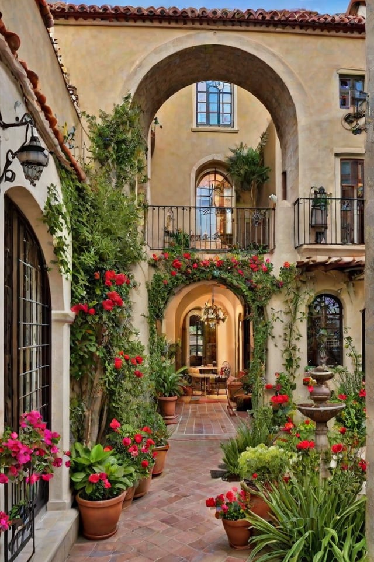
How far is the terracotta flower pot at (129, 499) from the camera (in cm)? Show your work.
Edges: (132, 486), (126, 507)
Actual span ≈ 29.4 cm
Span in the image = √((132 − 126)² + (507 − 486)²) = 22 px
Focal length ≈ 420 px
Depth = focal length × actual span / span in the image = 420 × 29.4 / 22 = 561.3 cm
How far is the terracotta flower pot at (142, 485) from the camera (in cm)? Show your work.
Edges: (151, 473), (133, 499)
Actual span ≈ 43.9 cm
Span in the image = √((151 − 133)² + (499 − 473)²) = 32 px
Depth = focal length × actual span / span in the image = 420 × 43.9 / 32 = 576.2 cm
